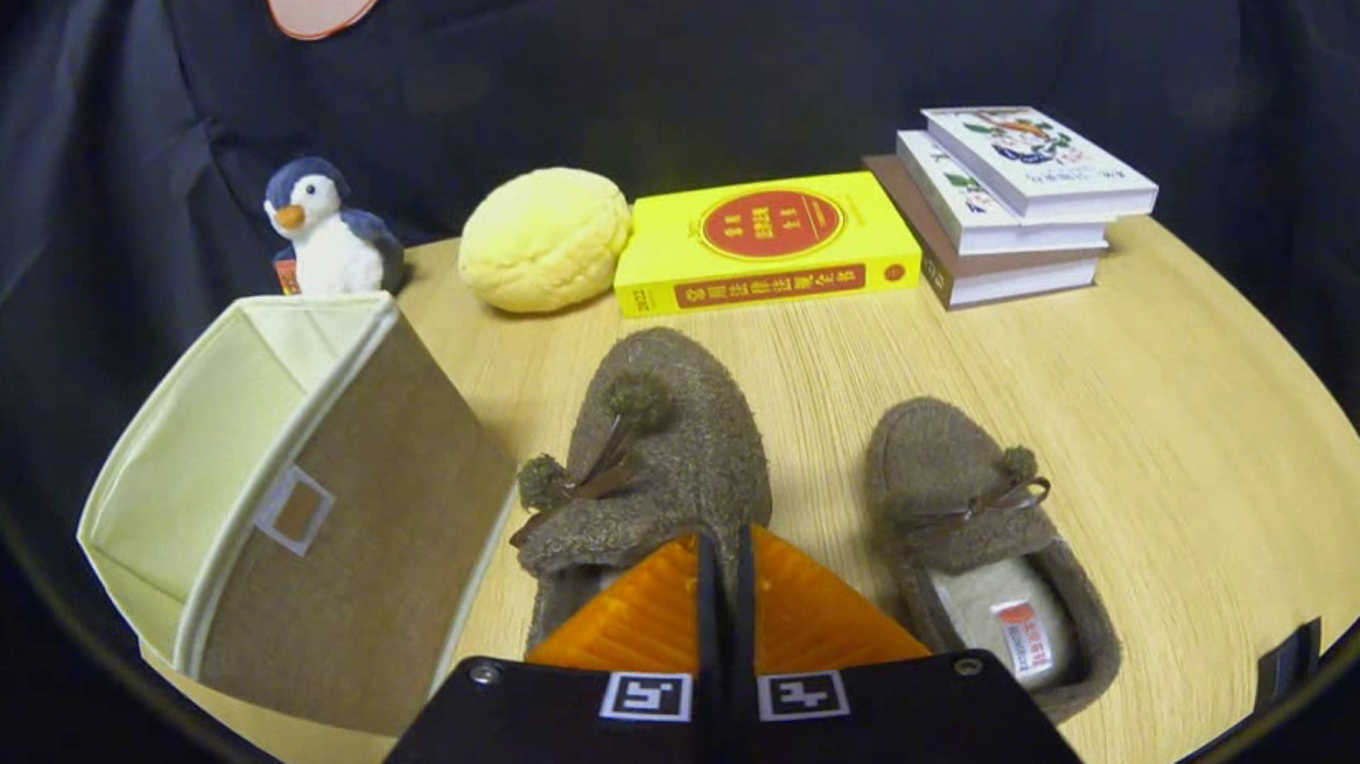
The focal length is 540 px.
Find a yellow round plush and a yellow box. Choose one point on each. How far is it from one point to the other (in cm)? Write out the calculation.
Yellow round plush: pixel (549, 228), depth ≈ 44.0 cm
Yellow box: pixel (804, 236), depth ≈ 48.3 cm
Difference in the image plane ≈ 22.2 cm
Depth difference = 48.3 - 44.0 = 4.3 cm
Total distance = sqrt(difference in the image plane^2 + depth difference^2) = sqrt(22.2^2 + 4.3^2) = 22.6 cm
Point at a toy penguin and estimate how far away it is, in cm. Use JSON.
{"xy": [351, 252], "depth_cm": 49.5}
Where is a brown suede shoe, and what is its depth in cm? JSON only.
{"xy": [1001, 598], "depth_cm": 17.2}
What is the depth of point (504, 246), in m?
0.434
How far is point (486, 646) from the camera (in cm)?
22.4
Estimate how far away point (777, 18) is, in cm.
56.7
